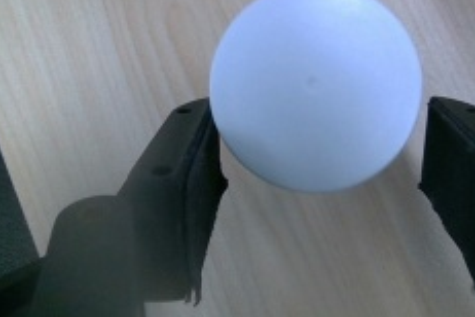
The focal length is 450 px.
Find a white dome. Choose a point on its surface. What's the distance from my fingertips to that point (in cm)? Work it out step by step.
Where the fingertips would meet: pixel (318, 130), depth ≈ 11.2 cm
White dome: pixel (315, 87), depth ≈ 8.5 cm
Forward = object depth - fingertip depth = 8.5 - 11.2 = -2.7 cm
Right of the fingertips ≈ -0.3 cm
Down from the fingertips ≈ -1.0 cm
Distance = sqrt(forward^2 + right^2 + down^2) = sqrt((-2.7)^2 + (-0.3)^2 + (-1.0)^2) = 2.9 cm
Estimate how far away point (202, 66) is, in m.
0.144
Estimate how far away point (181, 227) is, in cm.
7.3
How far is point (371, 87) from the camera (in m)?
0.084
